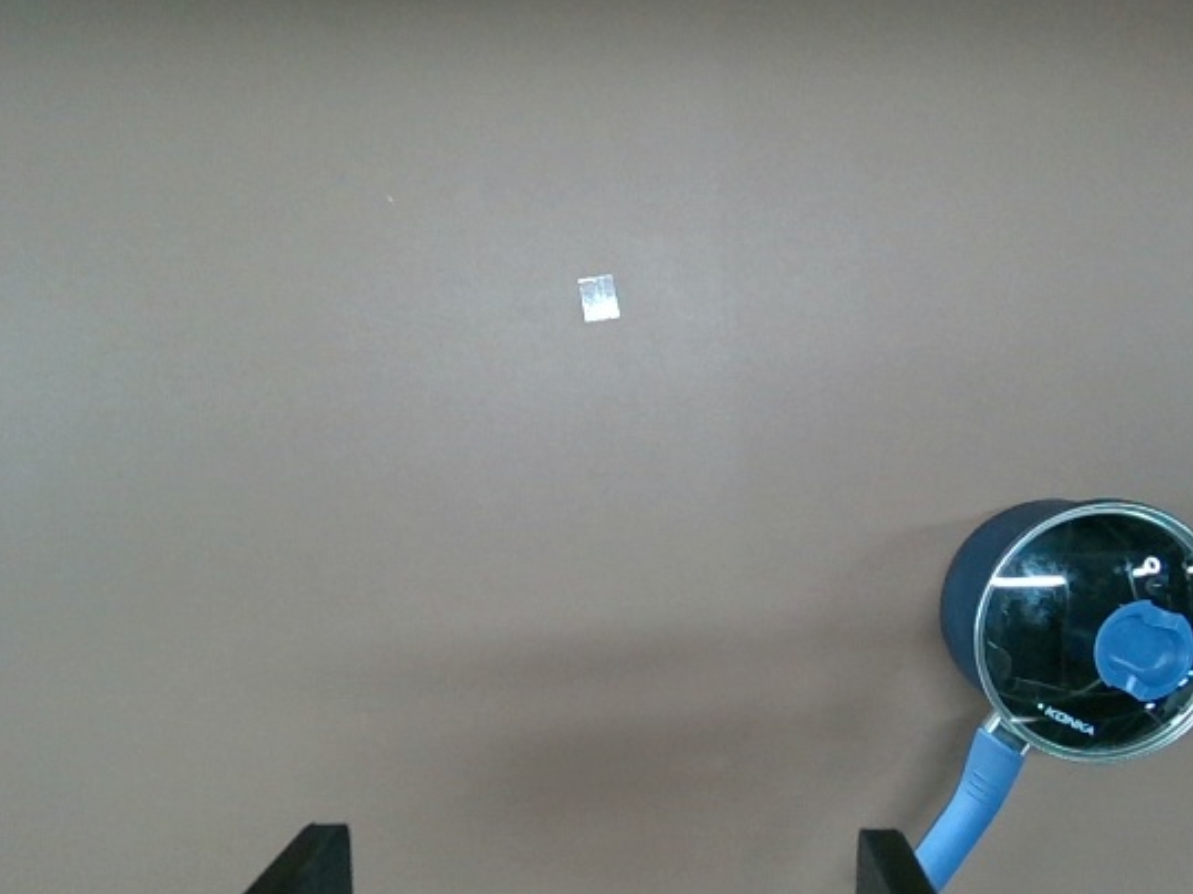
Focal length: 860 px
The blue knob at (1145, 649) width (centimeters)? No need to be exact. 6 centimeters
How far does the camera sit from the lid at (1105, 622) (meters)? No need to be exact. 0.50 meters
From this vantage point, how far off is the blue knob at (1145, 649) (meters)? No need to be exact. 0.51 meters
